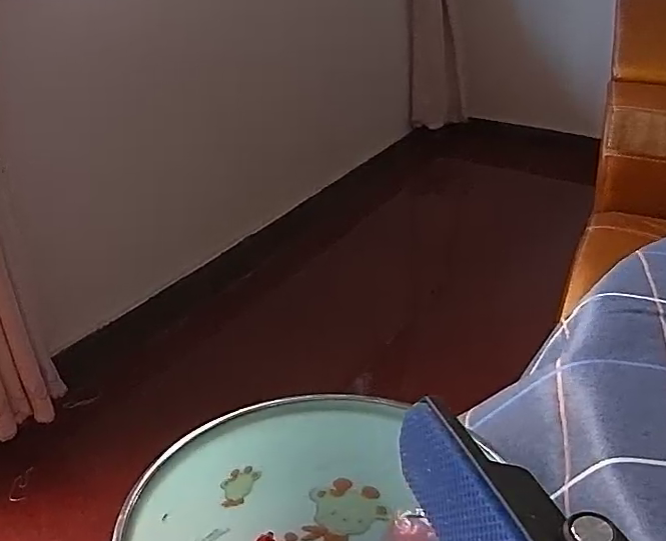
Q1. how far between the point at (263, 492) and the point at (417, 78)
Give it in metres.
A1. The real-world distance between the point at (263, 492) and the point at (417, 78) is approximately 2.41 metres.

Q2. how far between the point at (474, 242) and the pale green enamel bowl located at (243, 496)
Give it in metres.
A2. The real-world distance between the point at (474, 242) and the pale green enamel bowl located at (243, 496) is approximately 1.69 metres.

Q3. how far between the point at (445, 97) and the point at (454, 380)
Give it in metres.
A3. The real-world distance between the point at (445, 97) and the point at (454, 380) is approximately 1.56 metres.

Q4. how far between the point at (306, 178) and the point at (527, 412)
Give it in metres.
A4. The real-world distance between the point at (306, 178) and the point at (527, 412) is approximately 1.63 metres.

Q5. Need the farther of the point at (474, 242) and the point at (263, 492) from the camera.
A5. Measured from the camera, the farther of the point at (474, 242) and the point at (263, 492) is the point at (474, 242).

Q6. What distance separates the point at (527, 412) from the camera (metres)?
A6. The point at (527, 412) appears at a camera distance of 0.41 metres.

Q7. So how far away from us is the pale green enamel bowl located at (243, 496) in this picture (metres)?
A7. Seen from the camera, the pale green enamel bowl located at (243, 496) lies at a depth of 0.39 metres.

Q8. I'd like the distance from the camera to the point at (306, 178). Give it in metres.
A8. The estimated depth of the point at (306, 178) from the camera is 1.97 metres.

